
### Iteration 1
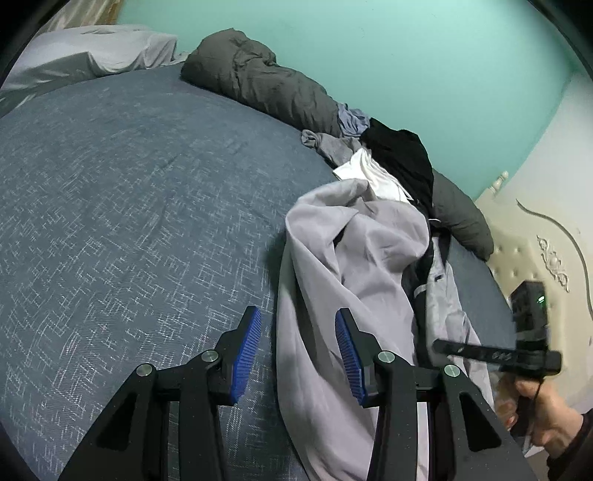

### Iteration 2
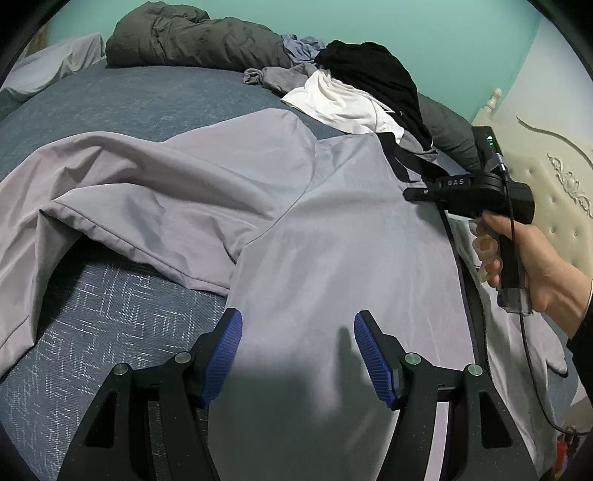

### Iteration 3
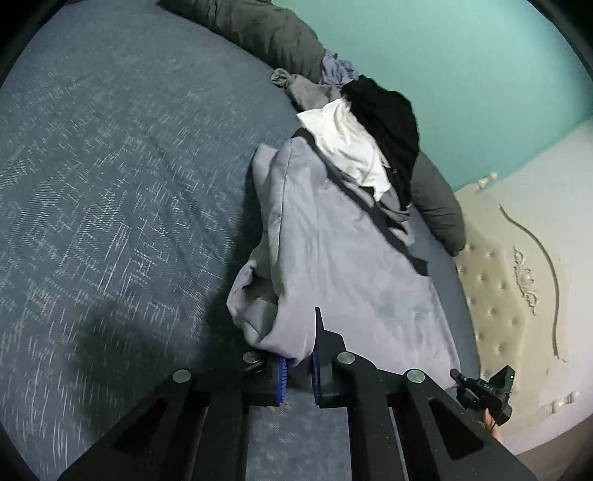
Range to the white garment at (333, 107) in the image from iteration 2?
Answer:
41.2cm
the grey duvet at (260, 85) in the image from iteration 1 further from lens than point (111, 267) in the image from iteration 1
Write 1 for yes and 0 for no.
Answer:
1
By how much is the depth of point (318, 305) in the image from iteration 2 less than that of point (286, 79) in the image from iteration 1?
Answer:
47.5cm
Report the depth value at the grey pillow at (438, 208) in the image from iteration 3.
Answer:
89.2cm
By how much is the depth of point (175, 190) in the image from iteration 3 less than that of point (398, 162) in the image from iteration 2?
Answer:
15.8cm
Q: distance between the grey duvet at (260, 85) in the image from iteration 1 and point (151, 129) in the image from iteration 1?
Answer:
46.2cm
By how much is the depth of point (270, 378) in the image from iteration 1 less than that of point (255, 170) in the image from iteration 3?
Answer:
6.8cm
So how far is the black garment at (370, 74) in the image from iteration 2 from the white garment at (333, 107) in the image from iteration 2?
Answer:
13.6cm
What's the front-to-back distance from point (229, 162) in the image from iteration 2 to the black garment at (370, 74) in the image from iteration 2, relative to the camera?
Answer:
20.0cm
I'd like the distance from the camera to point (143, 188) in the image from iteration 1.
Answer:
22.7cm
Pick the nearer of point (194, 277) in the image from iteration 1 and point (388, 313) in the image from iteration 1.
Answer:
Point (194, 277) in the image from iteration 1
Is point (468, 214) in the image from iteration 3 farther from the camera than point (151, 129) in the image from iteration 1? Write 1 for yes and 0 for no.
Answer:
1
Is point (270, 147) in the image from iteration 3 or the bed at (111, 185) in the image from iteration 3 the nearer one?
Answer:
The bed at (111, 185) in the image from iteration 3
